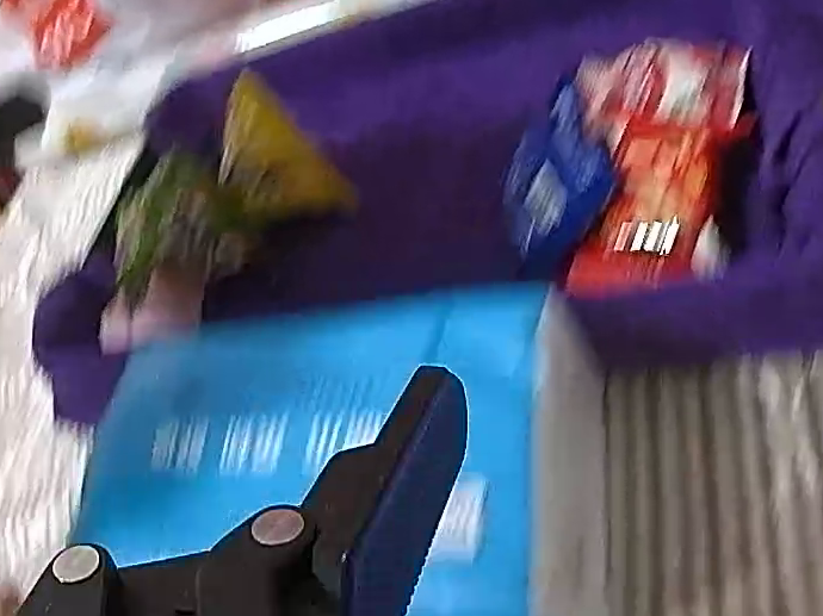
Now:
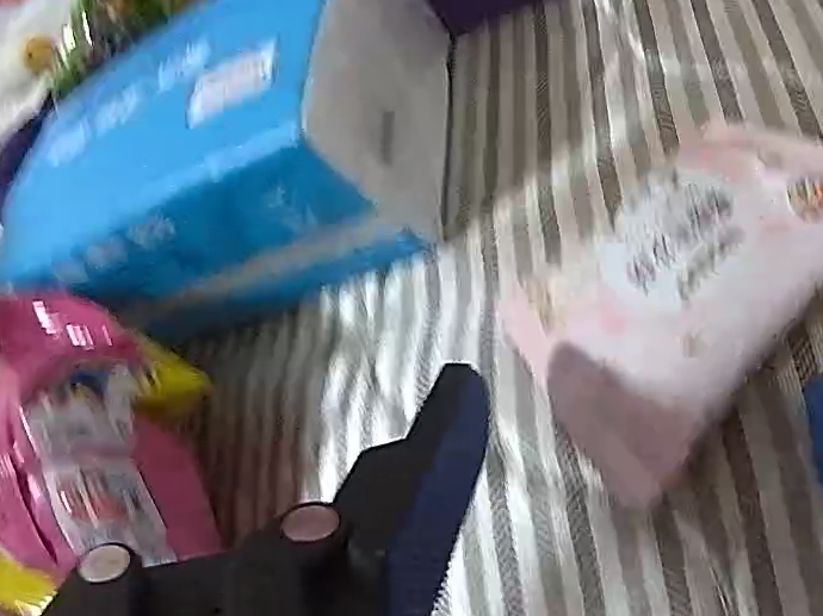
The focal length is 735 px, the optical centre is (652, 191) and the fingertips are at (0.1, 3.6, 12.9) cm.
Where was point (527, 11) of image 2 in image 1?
[691, 379]
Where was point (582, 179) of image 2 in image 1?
out of view
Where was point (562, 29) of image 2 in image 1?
[729, 419]
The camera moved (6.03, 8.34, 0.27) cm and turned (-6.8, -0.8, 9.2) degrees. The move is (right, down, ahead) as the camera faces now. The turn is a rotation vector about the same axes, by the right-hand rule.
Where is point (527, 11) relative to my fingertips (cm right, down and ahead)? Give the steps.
Same point in image 1: (691, 379)
Lens distortion: small
With the camera's turn undone = (691, 379) rotated by (6.8, 0.8, -9.2) degrees = (722, 280)
Shift in y = 280 - 11 = 269 px
Pixels from centre = 280 - 191 = 89 px
Depth = (focal length · move down - pixels from centre · move ahead) / shift = (735 · 8.34 - 89 · 0.27) / 269 = (6129.9 - 24.03) / 269 = 6105.87 / 269 = 22.7 cm
Right of the camera ≈ -4.0 cm
Down from the camera ≈ -5.8 cm
Offset = (right, down, depth) - fingertips = (-4.0, -5.8, 22.7) - (0.1, 3.6, 12.9) = (-4.1, -9.4, 9.8) cm
Would closing now pinch that exact spot? no
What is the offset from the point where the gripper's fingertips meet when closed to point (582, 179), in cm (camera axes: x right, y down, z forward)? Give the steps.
Same point in image 1: out of view, so can't triangulate
Depth ≈ 17.4 cm
Right of the camera = (x - centre x) · depth / focal length = (582 - 652) · 17.4 / 735 = -1.7 cm
Down from the camera = (y - centre y) · depth / focal length = (179 - 191) · 17.4 / 735 = -0.3 cm
Offset = (right, down, depth) - fingertips = (-1.7, -0.3, 17.4) - (0.1, 3.6, 12.9) = (-1.8, -3.9, 4.5) cm
Would closing now pinch that exact spot? no
